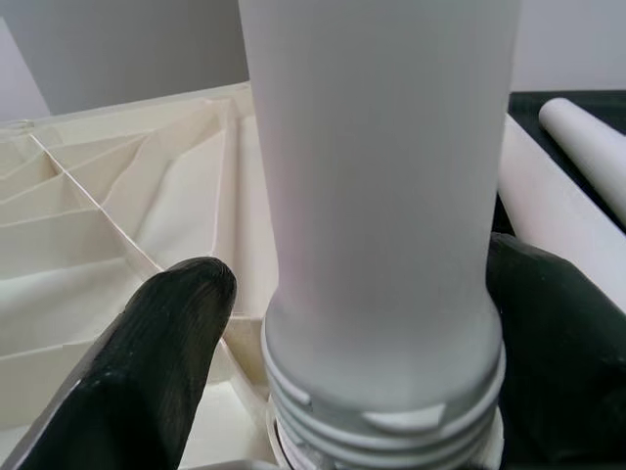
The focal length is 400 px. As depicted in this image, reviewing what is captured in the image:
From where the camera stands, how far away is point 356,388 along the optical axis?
0.201 ft

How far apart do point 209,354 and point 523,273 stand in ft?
0.20

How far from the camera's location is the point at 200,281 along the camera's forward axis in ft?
0.26

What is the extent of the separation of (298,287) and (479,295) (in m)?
0.03

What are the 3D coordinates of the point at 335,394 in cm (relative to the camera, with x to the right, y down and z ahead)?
(0.3, 2.6, 6.2)

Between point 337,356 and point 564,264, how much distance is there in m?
0.04

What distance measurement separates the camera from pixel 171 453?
0.06 metres

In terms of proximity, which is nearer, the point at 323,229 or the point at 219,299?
the point at 323,229

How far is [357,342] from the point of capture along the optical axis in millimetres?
61

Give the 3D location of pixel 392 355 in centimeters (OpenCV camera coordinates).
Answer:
(1.2, 1.9, 6.1)

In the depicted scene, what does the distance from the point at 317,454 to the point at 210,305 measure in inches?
1.35

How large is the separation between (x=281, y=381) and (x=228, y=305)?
0.03 m

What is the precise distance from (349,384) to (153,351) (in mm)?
31

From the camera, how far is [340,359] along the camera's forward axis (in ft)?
0.20

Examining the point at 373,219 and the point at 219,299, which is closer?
the point at 373,219

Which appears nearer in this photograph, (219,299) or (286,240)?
(286,240)

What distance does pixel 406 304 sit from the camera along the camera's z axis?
0.192 feet

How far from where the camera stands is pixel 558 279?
0.07 m

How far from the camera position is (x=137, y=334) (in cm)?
6.1

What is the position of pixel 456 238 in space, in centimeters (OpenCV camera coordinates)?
(2.1, 0.1, 5.8)

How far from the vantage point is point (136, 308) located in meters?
0.07
